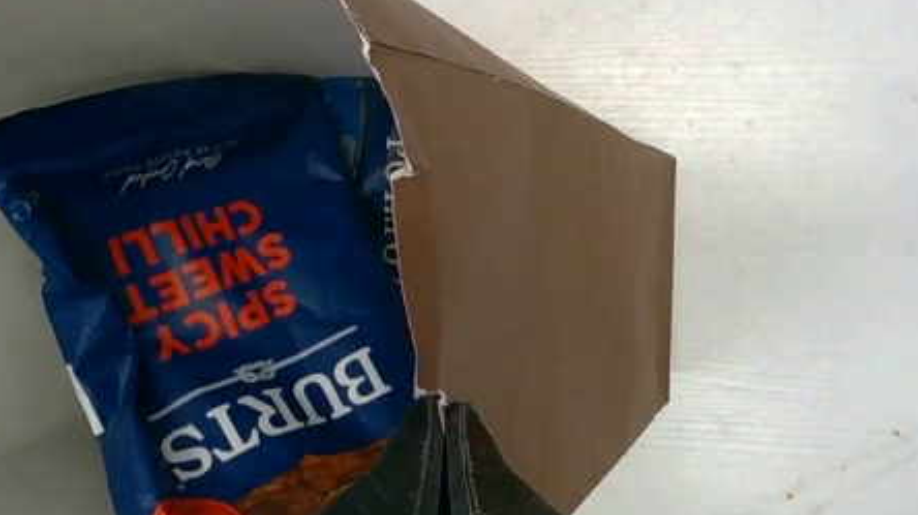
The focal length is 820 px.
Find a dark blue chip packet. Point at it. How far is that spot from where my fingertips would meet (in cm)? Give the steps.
Where the fingertips would meet: pixel (445, 417), depth ≈ 14.9 cm
Dark blue chip packet: pixel (222, 294), depth ≈ 27.2 cm
Forward = object depth - fingertip depth = 27.2 - 14.9 = 12.3 cm
Right of the fingertips ≈ -7.6 cm
Down from the fingertips ≈ -2.6 cm
Distance = sqrt(forward^2 + right^2 + down^2) = sqrt(12.3^2 + (-7.6)^2 + (-2.6)^2) = 14.7 cm
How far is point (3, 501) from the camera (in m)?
0.27
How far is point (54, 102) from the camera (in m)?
0.27
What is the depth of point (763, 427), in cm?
40.7
